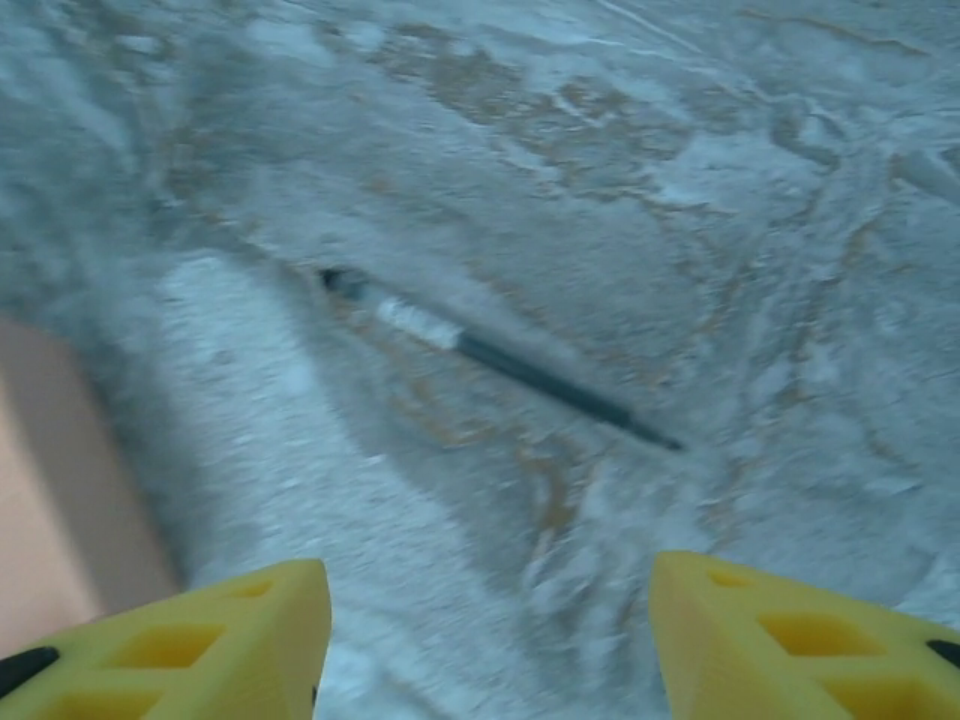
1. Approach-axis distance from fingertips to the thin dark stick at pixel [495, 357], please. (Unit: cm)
10.6
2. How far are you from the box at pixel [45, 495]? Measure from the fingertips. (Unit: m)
0.138
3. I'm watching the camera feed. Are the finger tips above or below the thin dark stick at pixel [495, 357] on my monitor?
Below
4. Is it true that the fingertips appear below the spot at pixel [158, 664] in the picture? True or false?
False
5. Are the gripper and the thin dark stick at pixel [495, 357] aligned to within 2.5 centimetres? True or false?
True
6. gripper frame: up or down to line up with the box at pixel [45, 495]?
down
